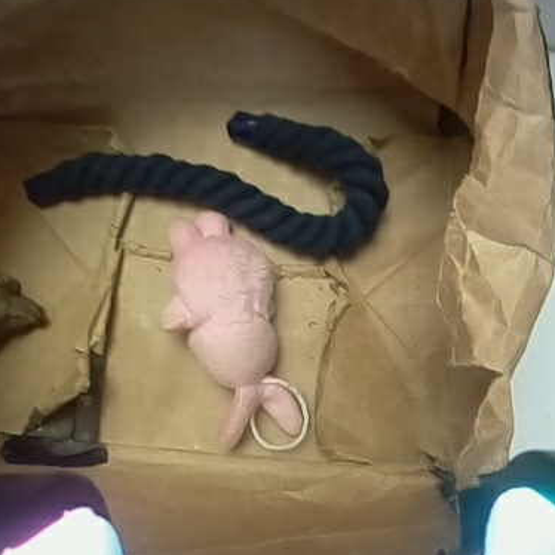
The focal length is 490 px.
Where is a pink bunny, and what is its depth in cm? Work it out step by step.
Position in the image: (224, 322)
Edge pixels: (203, 212), (244, 432)
Apparent span = sqrt((244 - 203)**2 + (432 - 212)**2) = 224 px
True span ~ 10.0 cm
Depth = focal length * true span / apparent span = 490 * 10.0 / 224 = 21.9 cm
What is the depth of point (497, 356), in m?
0.124
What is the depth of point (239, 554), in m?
0.157
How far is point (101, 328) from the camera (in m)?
0.227
